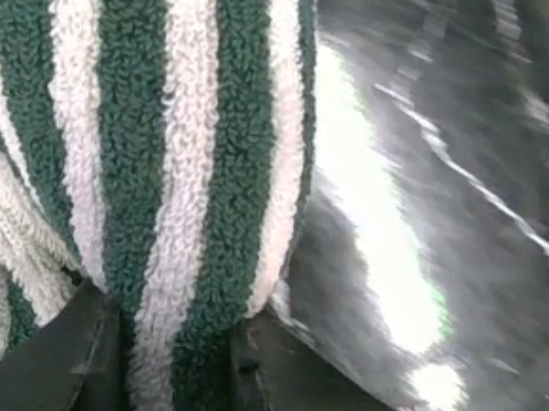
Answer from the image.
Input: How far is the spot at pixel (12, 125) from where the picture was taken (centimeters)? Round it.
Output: 11
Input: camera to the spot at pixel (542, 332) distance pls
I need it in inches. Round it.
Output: 7
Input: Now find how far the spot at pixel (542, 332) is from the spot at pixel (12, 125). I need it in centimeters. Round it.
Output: 12
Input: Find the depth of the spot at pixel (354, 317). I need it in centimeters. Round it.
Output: 16
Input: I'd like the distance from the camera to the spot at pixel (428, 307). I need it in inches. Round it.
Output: 6
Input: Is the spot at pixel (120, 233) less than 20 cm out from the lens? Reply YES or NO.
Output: YES
